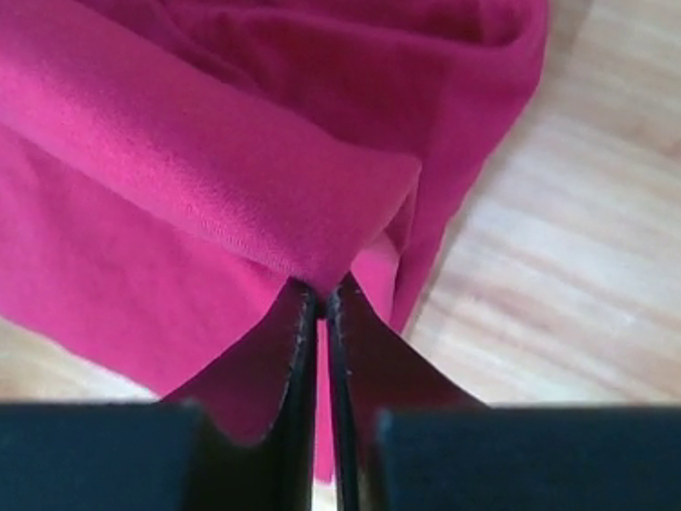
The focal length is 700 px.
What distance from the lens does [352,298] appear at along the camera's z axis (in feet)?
0.401

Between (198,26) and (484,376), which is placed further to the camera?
(484,376)

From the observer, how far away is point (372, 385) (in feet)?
0.281

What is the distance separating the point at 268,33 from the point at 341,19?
24 mm

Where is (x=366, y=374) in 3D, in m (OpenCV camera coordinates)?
(0.003, 0.015, 0.089)

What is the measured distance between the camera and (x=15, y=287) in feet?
1.115

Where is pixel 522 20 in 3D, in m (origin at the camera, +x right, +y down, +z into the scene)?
(0.051, -0.066, 0.192)

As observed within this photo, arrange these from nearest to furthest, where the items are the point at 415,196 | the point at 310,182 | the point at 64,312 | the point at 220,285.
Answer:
the point at 310,182, the point at 415,196, the point at 220,285, the point at 64,312

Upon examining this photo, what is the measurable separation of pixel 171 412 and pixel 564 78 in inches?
7.64

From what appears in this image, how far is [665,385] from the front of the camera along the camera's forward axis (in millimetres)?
235

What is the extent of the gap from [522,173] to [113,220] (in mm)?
168

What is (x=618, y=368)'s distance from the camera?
9.41 inches

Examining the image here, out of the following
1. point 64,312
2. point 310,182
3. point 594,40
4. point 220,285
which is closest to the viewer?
point 310,182

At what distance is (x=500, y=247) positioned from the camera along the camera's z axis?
0.778 ft

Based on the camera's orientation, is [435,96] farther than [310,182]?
Yes

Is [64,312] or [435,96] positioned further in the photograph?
[64,312]

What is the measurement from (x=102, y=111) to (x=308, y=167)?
0.152ft

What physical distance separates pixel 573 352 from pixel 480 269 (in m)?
0.042

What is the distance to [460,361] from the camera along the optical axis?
0.264m

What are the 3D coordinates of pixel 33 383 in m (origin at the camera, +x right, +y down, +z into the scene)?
(-0.169, 0.070, 0.390)

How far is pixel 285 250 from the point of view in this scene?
0.444ft

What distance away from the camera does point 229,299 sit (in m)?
0.285

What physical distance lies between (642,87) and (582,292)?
0.070 metres
